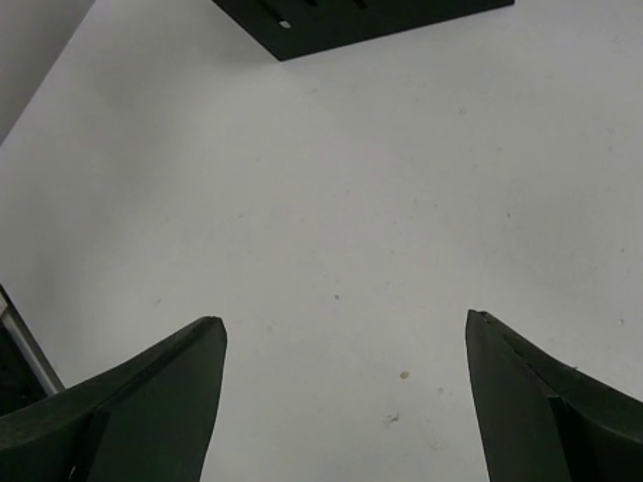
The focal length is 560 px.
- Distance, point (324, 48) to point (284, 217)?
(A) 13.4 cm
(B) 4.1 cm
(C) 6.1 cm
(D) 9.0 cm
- (A)
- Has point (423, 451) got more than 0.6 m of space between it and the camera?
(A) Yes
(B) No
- (B)
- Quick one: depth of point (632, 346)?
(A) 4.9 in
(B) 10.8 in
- (B)
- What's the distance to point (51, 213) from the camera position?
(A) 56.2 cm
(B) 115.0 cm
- (A)
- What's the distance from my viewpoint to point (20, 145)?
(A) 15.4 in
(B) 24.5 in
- (B)
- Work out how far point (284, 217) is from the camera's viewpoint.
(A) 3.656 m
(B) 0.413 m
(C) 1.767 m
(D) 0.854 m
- (B)
